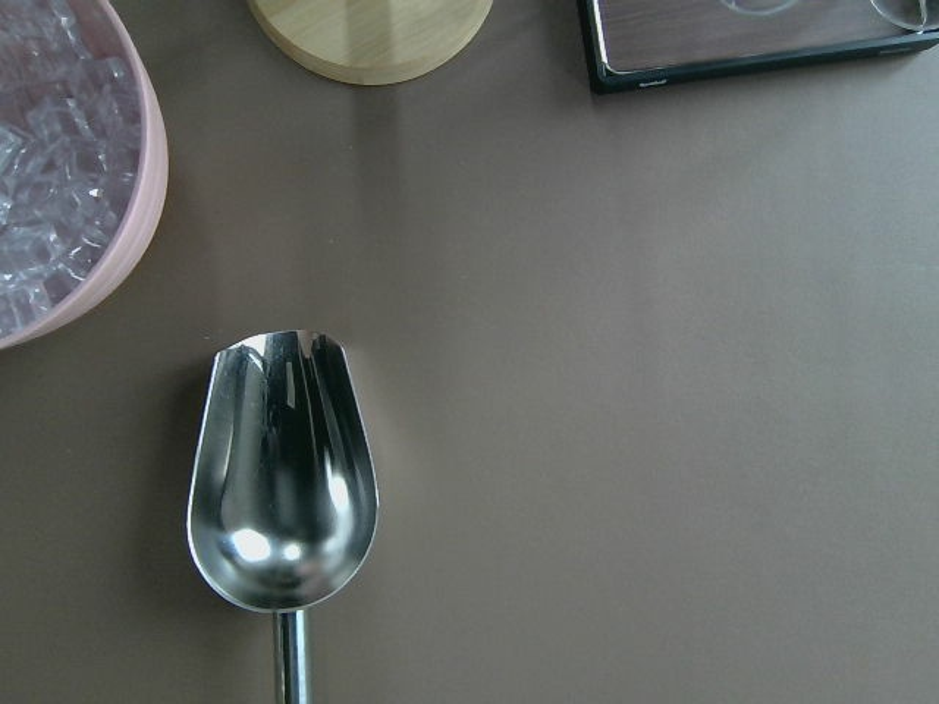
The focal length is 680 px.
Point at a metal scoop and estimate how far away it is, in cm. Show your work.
Location: (285, 495)
Endpoints: (190, 501), (374, 530)
Apparent size = √((374 - 190)² + (530 - 501)²) = 186 px
True size ≈ 9.7 cm
Distance = focal length × true size / apparent size = 680 × 9.7 / 186 = 35.5 cm
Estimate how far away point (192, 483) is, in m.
0.36
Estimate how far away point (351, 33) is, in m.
0.39
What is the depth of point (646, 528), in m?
0.40
